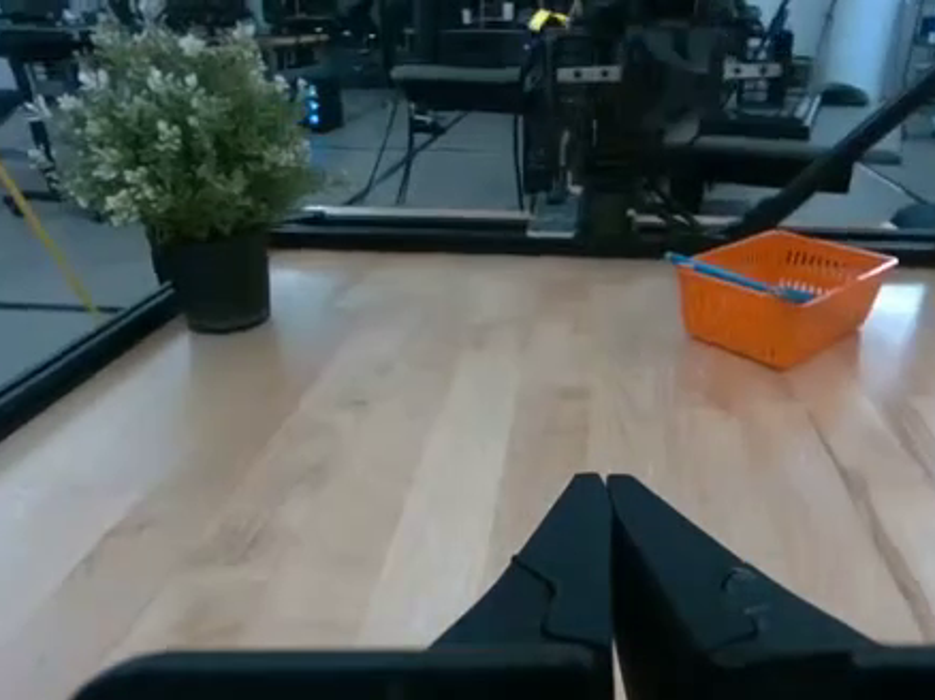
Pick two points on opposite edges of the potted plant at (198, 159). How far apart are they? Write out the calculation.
True span ~ 14.4 cm
Edge pixels: (129, 223), (283, 81)
Span in pixels = sqrt((283 - 129)**2 + (223 - 81)**2) = 209 px
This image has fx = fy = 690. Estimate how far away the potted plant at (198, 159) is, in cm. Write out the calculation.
Depth = focal length * true span / span in pixels = 690 * 14.4 / 209 = 47.5 cm
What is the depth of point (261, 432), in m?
0.42
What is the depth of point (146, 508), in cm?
35.2
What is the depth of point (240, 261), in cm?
51.5
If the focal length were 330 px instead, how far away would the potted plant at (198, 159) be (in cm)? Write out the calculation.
Depth = focal length * true span / span in pixels = 330 * 14.4 / 209 = 22.7 cm
